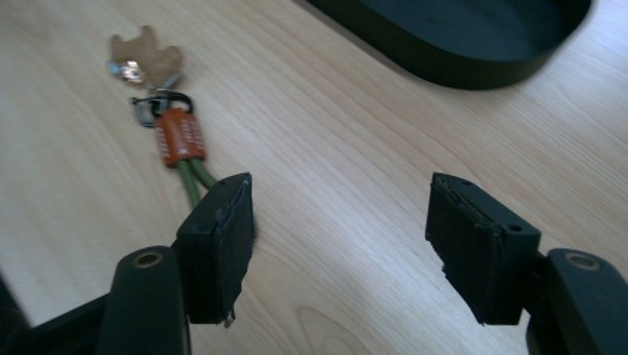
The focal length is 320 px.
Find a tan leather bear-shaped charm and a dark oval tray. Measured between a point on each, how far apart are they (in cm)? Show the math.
Tan leather bear-shaped charm: at (147, 67), depth ~ 21.5 cm
Dark oval tray: at (471, 43), depth ~ 23.8 cm
Difference across the image ~ 23.0 cm
Depth difference = 23.8 - 21.5 = 2.3 cm
Straight-line distance = sqrt(difference across the image**2 + depth difference**2) = sqrt(23.0**2 + 2.3**2) = 23.1 cm
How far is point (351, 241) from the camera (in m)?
0.182
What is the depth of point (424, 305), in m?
0.169
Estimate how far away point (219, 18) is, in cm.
24.8
